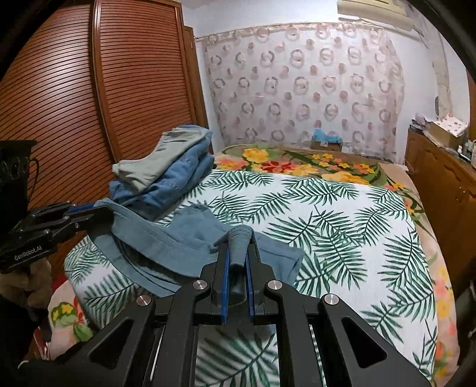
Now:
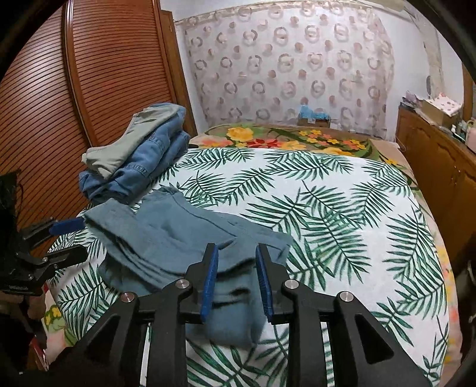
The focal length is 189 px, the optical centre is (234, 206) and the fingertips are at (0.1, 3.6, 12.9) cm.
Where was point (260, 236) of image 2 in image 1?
[278, 249]
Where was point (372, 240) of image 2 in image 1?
[370, 256]
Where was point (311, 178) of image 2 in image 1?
[322, 203]
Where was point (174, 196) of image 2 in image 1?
[204, 212]
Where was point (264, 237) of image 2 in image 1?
[281, 250]
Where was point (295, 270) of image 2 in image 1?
[306, 277]
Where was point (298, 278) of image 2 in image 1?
[307, 283]
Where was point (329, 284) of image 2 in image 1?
[332, 289]
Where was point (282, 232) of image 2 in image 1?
[296, 247]
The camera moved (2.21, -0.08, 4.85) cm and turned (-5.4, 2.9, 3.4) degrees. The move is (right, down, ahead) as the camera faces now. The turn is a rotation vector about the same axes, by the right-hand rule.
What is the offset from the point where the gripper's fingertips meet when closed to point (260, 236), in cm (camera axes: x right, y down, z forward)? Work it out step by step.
In image 1: (278, 249)
Lens distortion: too large to triangulate
Depth ≈ 19.8 cm
Right of the camera = (x - centre x) × depth / focal length = (260 - 234) × 19.8 / 189 = 2.7 cm
Down from the camera = (y - centre y) × depth / focal length = (236 - 206) × 19.8 / 189 = 3.1 cm
From the fingertips = (right, down, depth) - fingertips = (2.7, 3.1, 19.8) - (0.1, 3.6, 12.9) = (2.6, -0.5, 6.9) cm
Between the fingers? no
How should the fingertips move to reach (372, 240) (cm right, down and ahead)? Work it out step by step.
In image 1: (370, 256)
Lens distortion: too large to triangulate
Depth ≈ 17.5 cm
Right of the camera ≈ 16.4 cm
Down from the camera ≈ 4.1 cm
From the fingertips = (right, down, depth) - fingertips = (16.4, 4.1, 17.5) - (0.1, 3.6, 12.9) = (16.3, 0.5, 4.6) cm
Between the fingers? no
